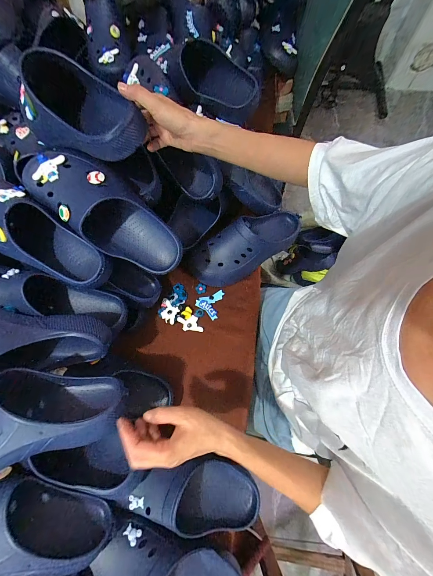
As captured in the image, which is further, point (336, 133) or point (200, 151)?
point (336, 133)

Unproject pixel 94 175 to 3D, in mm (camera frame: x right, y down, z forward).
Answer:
(-197, -183, 401)

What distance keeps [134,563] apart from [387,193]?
631 millimetres

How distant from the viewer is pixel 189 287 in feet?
2.018

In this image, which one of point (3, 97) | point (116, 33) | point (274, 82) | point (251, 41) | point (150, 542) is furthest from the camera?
point (274, 82)

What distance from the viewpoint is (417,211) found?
10.81 inches

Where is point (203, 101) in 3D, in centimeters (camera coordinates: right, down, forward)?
(-2.8, -40.4, 53.6)

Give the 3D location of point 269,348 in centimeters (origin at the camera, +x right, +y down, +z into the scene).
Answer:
(13.8, 15.8, 64.6)

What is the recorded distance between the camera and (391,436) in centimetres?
21.1

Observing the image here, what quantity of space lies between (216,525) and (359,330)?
427 mm

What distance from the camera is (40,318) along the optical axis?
0.415 m

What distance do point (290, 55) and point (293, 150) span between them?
0.701 metres

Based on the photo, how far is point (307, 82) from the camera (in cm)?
88.9

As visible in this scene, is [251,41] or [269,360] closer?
[269,360]

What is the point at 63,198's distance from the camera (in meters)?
0.400

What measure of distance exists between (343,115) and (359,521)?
209.1cm

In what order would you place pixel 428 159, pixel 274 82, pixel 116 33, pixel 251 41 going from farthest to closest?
pixel 274 82 > pixel 251 41 > pixel 116 33 > pixel 428 159

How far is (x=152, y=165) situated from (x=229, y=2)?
65.9 centimetres

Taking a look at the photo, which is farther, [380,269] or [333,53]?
[333,53]

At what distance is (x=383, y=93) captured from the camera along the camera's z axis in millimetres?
1604

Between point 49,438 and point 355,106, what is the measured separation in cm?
223.0

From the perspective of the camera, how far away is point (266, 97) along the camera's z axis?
35.89 inches

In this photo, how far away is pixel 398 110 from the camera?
5.549 feet
